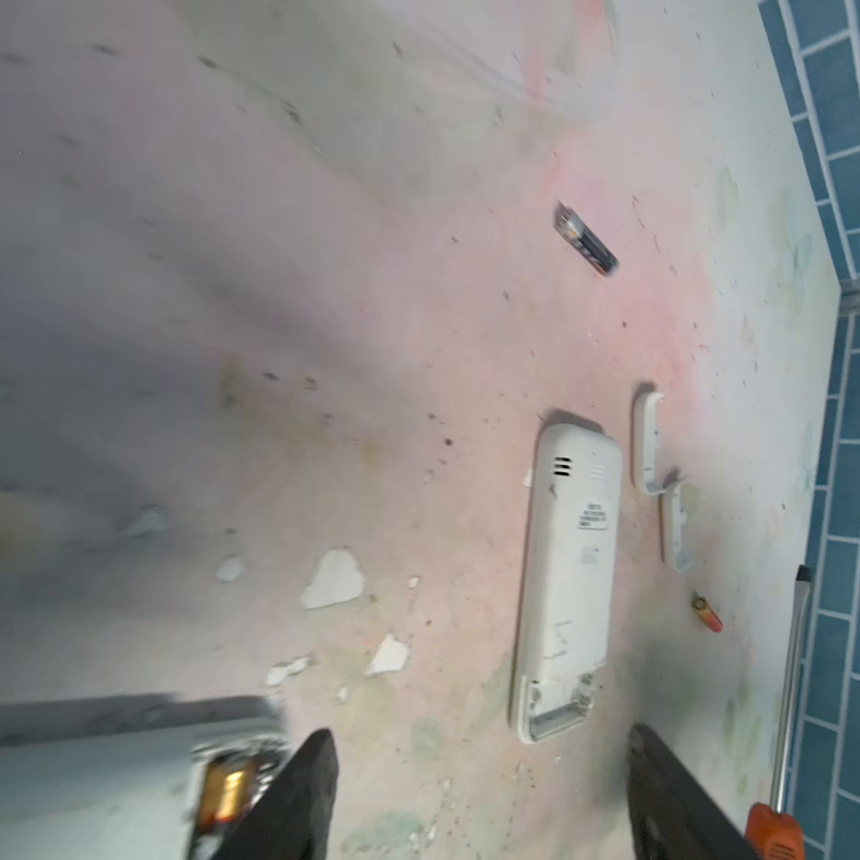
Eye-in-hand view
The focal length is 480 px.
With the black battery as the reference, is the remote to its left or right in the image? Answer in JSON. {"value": "left"}
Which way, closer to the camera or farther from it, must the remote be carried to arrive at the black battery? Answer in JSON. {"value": "farther"}
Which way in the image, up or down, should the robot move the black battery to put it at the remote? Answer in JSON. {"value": "down"}
